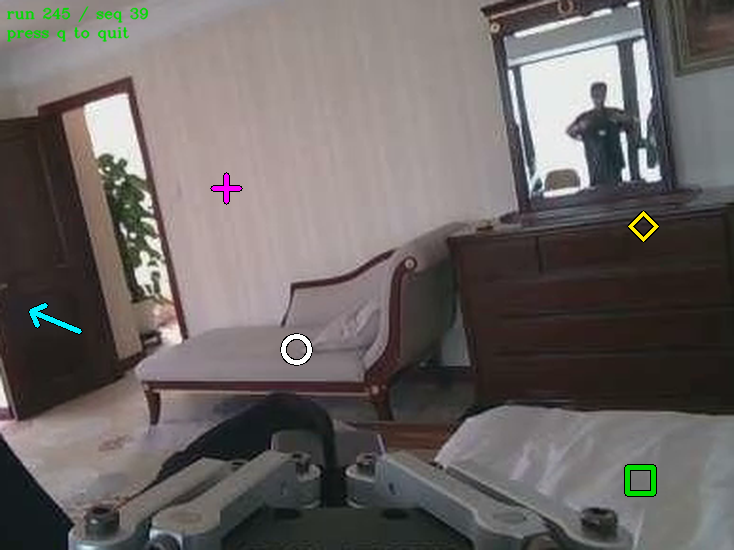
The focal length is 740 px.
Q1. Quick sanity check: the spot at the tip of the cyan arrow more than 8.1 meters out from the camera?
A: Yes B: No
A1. B

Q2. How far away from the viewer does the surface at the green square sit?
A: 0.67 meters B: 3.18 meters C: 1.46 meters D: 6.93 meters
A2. C

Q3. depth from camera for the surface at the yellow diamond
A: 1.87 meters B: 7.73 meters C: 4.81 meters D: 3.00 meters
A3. D

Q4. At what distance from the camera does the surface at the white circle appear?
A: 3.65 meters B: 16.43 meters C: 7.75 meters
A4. A

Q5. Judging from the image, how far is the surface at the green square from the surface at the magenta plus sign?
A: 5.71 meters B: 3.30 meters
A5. B

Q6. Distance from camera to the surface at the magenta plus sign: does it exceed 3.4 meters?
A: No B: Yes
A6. B

